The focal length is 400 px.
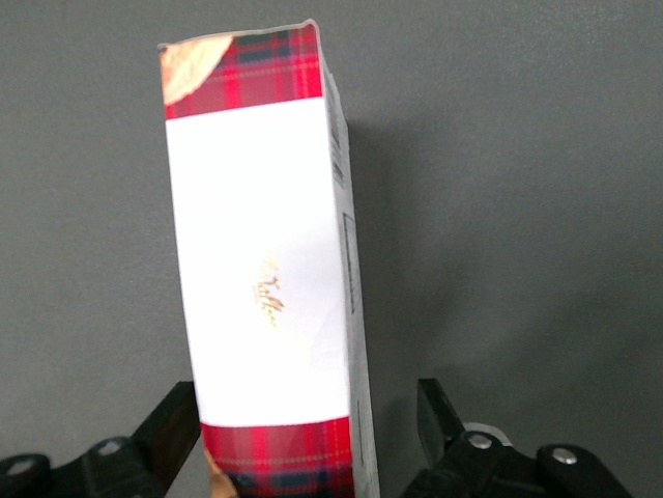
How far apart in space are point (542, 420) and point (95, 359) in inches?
7.77

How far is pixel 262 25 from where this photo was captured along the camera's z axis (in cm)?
17.4

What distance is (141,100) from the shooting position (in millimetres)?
182

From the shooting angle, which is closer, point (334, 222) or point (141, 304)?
point (334, 222)

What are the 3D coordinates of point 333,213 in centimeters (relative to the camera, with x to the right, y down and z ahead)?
(0.0, -0.9, 8.8)

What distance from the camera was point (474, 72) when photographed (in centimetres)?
16.2

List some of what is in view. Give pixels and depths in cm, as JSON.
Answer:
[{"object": "box", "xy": [264, 280], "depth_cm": 8.9}]

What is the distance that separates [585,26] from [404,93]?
73 mm

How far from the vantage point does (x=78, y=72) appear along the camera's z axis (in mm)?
187

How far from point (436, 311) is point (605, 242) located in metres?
0.071

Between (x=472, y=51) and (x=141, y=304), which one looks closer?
(x=472, y=51)

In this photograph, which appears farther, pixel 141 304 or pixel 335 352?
pixel 141 304

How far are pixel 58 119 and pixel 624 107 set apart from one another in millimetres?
245

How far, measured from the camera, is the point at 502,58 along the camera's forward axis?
161mm

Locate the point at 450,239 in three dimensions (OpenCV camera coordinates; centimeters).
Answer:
(4.7, -0.6, 16.4)

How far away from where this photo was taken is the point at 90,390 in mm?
187

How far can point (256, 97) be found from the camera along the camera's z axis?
0.293ft

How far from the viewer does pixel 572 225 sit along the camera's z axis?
0.158 metres
